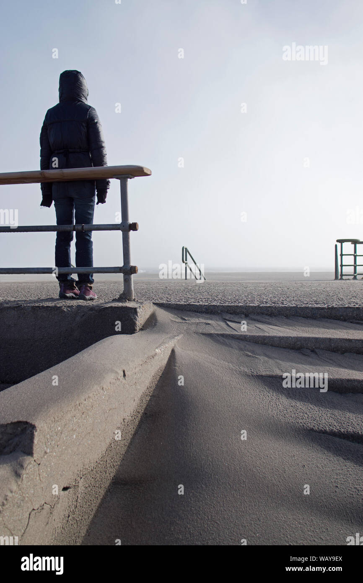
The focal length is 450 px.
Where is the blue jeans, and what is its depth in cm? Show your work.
Pixel: (81, 238)
Endpoints: (74, 197), (74, 279)
Span in the image = 279 - 197 = 82 px
Physical span ~ 62.0 cm
Depth = focal length * physical span / span in the image = 450 * 62.0 / 82 = 340.2 cm
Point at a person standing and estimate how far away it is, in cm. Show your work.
Pixel: (74, 196)
Endpoints: (71, 71), (76, 297)
Span in the image = sqrt((76 - 71)**2 + (297 - 71)**2) = 226 px
Physical span ~ 169.0 cm
Depth = focal length * physical span / span in the image = 450 * 169.0 / 226 = 336.5 cm
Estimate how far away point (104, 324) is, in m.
2.880
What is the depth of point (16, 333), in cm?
298.4
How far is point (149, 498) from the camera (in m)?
1.866
